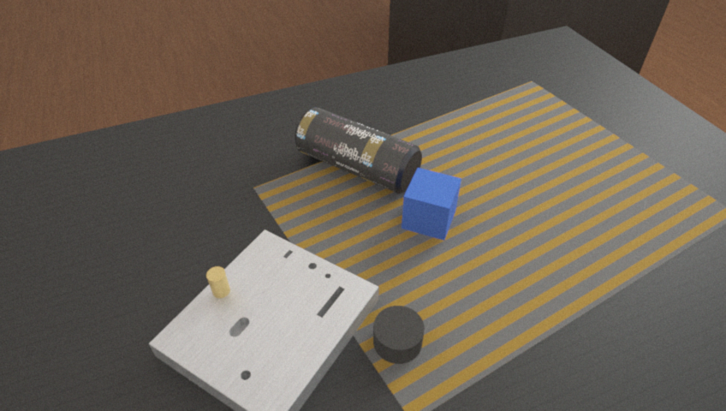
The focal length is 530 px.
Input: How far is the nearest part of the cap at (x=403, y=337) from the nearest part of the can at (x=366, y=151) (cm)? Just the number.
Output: 14
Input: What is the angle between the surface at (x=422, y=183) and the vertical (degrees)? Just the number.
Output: 90
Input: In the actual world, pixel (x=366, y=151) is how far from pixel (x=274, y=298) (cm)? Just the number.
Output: 18
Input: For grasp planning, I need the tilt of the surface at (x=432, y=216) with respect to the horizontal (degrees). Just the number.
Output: 90
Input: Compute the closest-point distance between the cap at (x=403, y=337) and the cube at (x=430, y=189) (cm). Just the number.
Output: 10
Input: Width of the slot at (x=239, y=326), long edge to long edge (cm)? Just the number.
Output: 1
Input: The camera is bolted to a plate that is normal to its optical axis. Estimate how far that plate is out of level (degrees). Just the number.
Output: 45
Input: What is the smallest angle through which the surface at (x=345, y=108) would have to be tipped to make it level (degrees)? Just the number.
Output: 0
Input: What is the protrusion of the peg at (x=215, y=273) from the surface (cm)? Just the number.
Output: 2
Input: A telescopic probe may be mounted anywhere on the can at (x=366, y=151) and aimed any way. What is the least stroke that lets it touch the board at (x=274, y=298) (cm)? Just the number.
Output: 11
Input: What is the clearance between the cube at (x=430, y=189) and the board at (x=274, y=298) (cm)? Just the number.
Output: 9
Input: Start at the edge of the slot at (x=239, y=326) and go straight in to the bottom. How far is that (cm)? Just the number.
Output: 1
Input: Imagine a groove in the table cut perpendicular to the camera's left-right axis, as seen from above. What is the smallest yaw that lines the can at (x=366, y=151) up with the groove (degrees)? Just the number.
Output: 57
